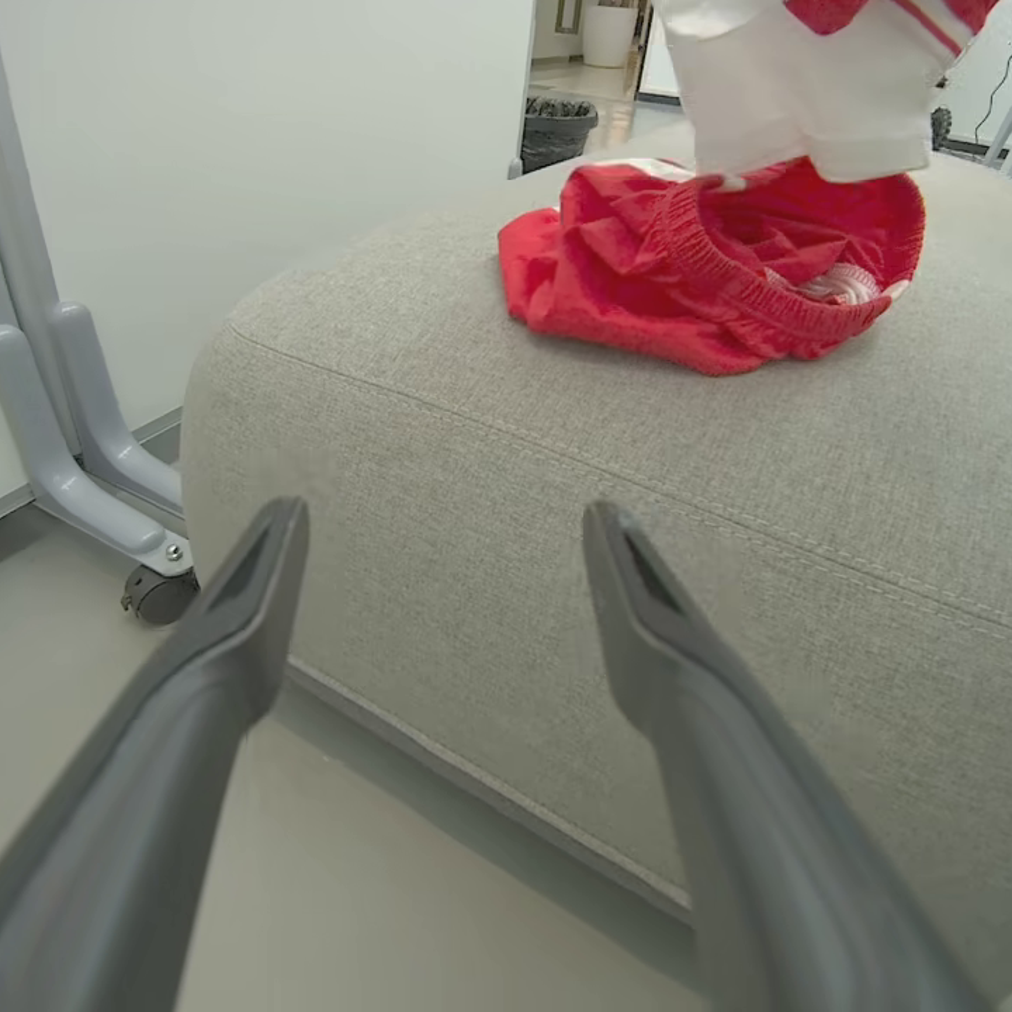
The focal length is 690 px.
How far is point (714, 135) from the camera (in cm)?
31.6
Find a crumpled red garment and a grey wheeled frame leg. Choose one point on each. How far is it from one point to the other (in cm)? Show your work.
Crumpled red garment: at (693, 267), depth ≈ 30.5 cm
Grey wheeled frame leg: at (27, 413), depth ≈ 62.8 cm
Difference in the image plane ≈ 48.9 cm
Depth difference = 62.8 - 30.5 = 32.3 cm
Straight-line distance = √(difference in the image plane² + depth difference²) = √(48.9² + 32.3²) = 58.6 cm
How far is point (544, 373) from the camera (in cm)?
33.8
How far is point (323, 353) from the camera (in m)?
0.38
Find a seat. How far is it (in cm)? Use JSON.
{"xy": [792, 534], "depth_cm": 27.6}
